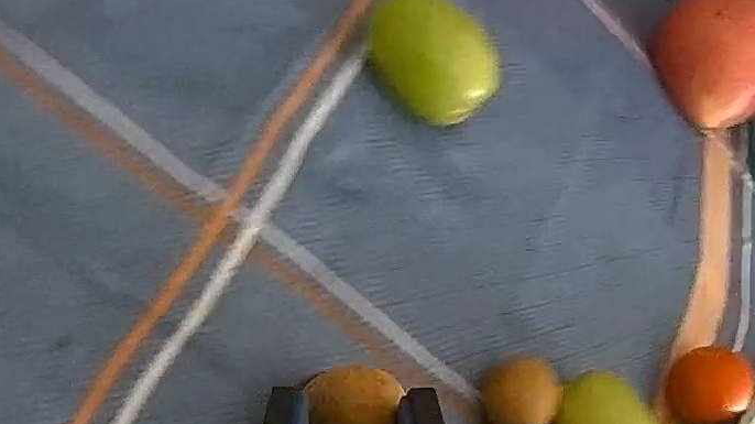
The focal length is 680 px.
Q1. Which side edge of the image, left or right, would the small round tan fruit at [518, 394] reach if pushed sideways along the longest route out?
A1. Left.

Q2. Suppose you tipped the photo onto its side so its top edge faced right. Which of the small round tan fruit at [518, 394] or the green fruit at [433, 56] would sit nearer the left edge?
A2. The small round tan fruit.

